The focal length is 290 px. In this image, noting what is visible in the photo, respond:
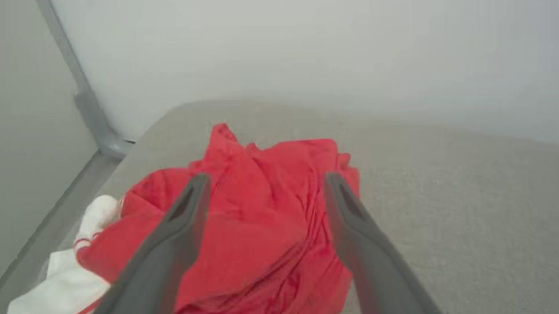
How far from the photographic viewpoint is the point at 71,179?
68.4 centimetres

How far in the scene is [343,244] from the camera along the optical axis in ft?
0.271

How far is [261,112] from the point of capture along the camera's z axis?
1.382ft

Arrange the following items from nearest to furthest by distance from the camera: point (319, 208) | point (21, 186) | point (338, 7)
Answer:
point (319, 208), point (338, 7), point (21, 186)

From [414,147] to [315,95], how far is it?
0.841 feet

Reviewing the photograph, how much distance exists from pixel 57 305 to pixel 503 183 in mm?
438

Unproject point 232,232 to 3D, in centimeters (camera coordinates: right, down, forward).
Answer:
(-2.7, 4.4, 16.6)

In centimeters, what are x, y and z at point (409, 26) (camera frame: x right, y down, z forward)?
(20.8, -21.0, 45.8)

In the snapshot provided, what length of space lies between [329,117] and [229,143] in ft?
0.559

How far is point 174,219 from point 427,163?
336 millimetres

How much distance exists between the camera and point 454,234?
0.270m

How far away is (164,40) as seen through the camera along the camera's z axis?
22.22 inches

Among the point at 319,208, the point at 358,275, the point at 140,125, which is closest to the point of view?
the point at 358,275

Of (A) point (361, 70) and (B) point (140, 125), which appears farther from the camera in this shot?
(B) point (140, 125)

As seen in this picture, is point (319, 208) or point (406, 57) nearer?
point (319, 208)

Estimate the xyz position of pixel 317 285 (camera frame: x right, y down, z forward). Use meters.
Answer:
(0.028, 0.094, 0.206)

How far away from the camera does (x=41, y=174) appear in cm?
60.1

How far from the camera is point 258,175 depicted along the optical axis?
277mm

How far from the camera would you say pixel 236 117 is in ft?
1.340

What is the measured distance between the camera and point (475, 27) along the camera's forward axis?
1.436 feet

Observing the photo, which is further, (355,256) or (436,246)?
(436,246)

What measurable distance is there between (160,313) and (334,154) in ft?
0.847

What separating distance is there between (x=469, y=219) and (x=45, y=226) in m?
0.799
